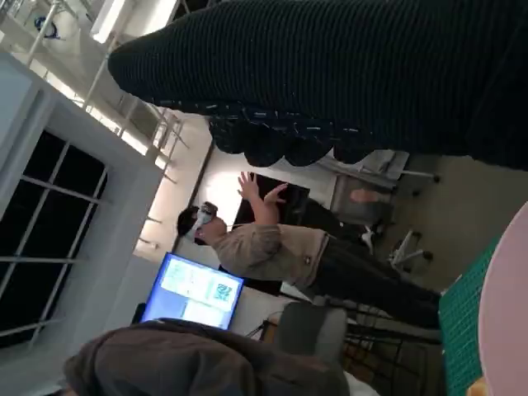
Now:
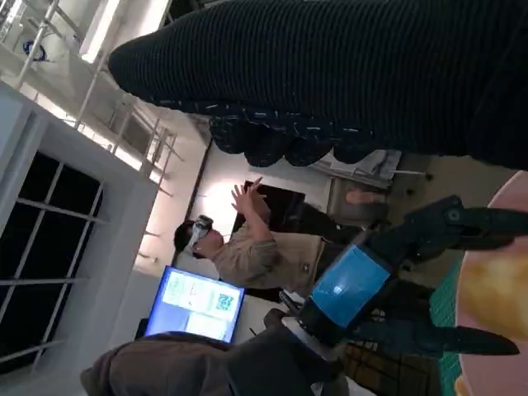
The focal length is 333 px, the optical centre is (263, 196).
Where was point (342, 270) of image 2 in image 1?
moved
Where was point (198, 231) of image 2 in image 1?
[202, 216]
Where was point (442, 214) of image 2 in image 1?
moved
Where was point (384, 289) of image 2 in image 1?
moved
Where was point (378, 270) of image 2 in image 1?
moved
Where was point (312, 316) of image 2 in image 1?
moved
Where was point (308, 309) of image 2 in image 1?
moved
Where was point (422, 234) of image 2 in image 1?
moved
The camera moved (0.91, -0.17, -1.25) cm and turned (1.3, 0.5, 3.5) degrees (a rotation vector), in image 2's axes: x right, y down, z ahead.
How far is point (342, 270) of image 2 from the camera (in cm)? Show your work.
Same point in image 1: it moved, so can't triangulate
Depth ≈ 21.2 cm
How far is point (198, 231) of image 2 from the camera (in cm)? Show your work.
Same point in image 1: (202, 216)
Lens distortion: small
Corrected for the turn = (202, 216) rotated by (-1.3, -0.5, -3.5) degrees = (200, 227)
Shift in y = 227 - 231 = -4 px, too small to triangulate
Depth ≈ 145.0 cm
